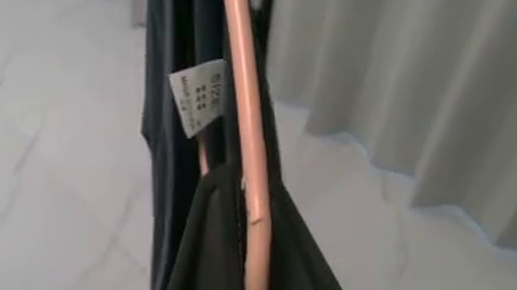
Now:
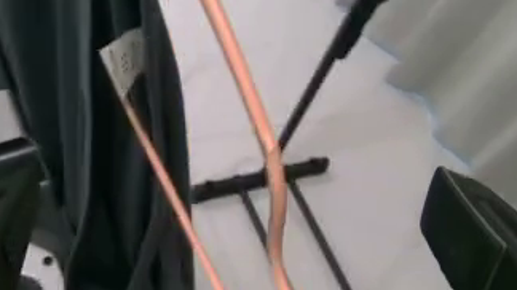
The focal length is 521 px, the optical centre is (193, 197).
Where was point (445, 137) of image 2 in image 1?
[381, 159]
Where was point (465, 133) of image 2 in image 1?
[393, 149]
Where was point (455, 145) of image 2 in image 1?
[393, 164]
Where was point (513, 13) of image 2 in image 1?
[384, 40]
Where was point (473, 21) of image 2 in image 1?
[355, 57]
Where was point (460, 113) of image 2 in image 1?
[383, 137]
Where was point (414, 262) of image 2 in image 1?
out of view
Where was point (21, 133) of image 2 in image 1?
out of view
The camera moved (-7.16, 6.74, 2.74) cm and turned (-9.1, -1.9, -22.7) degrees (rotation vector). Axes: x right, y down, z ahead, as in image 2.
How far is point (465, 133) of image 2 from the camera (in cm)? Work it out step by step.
In image 1: (393, 149)
Lens distortion: small
With the camera's turn undone = (393, 149) rotated by (9.1, 1.9, 22.7) degrees = (435, 153)
Disparity in x = 435 - 465 = -30 px
Pixels from centre = 435 - 193 = 242 px
Depth = (focal length * move right - pixels from centre * move ahead) / disparity = (521 * (-7.16) - 242 * 2.74) / (-30) = (-3730.36 - 663.08) / (-30) = -4393.44 / (-30) = 146.4 cm
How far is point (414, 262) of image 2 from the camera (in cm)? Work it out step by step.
In image 1: out of view, so can't triangulate
Depth by eye ≈ 132.1 cm
